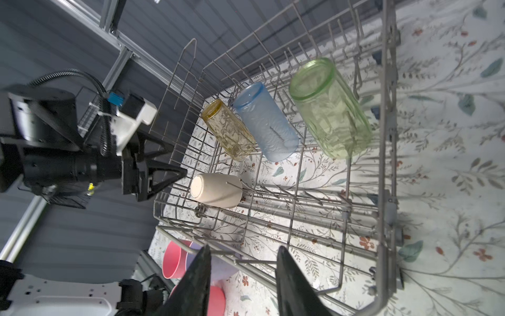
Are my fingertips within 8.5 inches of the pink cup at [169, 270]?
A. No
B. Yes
A
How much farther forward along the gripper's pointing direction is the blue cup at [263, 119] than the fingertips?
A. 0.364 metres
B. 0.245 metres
B
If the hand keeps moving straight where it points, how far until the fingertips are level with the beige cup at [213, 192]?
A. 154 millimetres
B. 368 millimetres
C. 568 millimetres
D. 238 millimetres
D
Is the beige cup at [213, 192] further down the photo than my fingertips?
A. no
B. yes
A
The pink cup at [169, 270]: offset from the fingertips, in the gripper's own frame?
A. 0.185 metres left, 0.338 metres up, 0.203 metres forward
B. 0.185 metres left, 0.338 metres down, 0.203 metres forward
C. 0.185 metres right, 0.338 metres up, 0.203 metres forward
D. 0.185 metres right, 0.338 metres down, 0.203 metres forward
B
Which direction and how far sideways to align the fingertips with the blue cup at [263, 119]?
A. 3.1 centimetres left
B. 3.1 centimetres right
B
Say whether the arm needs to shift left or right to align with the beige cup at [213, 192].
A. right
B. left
B
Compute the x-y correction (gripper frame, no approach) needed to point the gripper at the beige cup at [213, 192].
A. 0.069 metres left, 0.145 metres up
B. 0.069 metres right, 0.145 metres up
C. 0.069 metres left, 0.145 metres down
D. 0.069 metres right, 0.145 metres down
C
